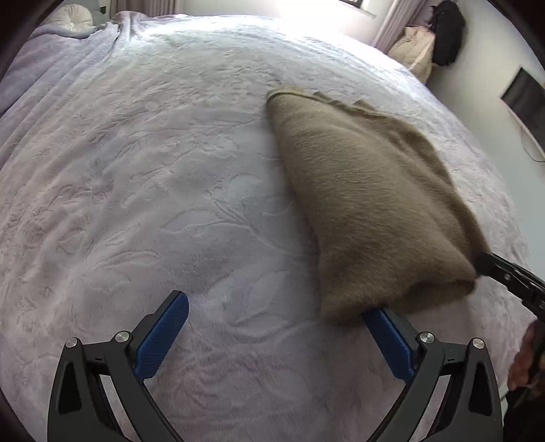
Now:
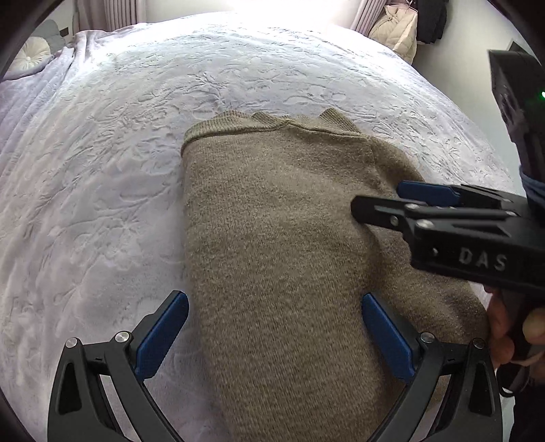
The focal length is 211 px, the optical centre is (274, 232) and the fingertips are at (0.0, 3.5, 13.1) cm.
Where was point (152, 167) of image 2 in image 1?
[239, 108]
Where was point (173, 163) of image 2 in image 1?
[256, 109]
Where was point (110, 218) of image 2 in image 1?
[205, 130]
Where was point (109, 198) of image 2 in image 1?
[202, 119]
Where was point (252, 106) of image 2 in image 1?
[307, 90]
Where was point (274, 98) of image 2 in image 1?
[320, 89]
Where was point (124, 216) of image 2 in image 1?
[219, 130]
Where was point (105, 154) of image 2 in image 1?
[193, 94]
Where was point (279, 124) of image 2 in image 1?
[332, 102]
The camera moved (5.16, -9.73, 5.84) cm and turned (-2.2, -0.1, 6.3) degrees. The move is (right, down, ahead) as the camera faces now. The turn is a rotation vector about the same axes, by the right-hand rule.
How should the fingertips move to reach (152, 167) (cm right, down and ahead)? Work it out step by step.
Same point in image 1: (239, 108)
Lens distortion: too large to triangulate
Depth ≈ 16.1 cm
Right of the camera ≈ -11.0 cm
Down from the camera ≈ -5.8 cm
Offset = (right, down, depth) - fingertips = (-11.0, -5.8, 16.1) - (0.0, 3.5, 13.1) = (-11.0, -9.3, 3.0) cm
Between the fingers? no
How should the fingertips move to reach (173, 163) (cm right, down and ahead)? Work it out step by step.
Same point in image 1: (256, 109)
Lens distortion: too large to triangulate
Depth ≈ 16.5 cm
Right of the camera ≈ -8.9 cm
Down from the camera ≈ -6.1 cm
Offset = (right, down, depth) - fingertips = (-8.9, -6.1, 16.5) - (0.0, 3.5, 13.1) = (-8.9, -9.6, 3.4) cm
Between the fingers? no
